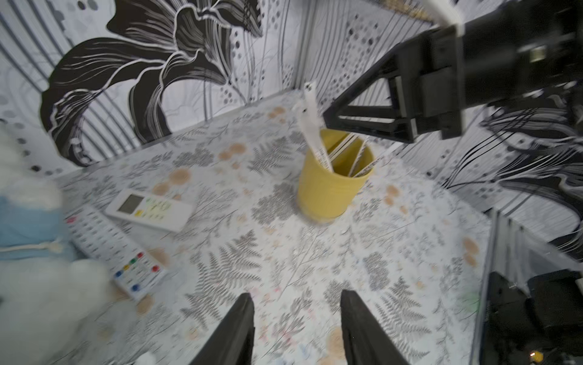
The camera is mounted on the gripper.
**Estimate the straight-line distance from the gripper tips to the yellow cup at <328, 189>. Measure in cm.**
24.1 centimeters

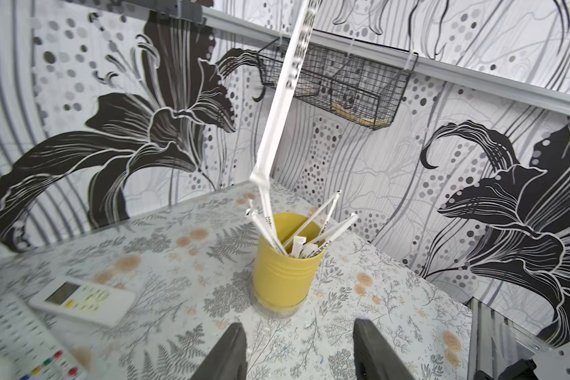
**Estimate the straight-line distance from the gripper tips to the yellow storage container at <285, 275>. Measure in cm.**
29.0 centimeters

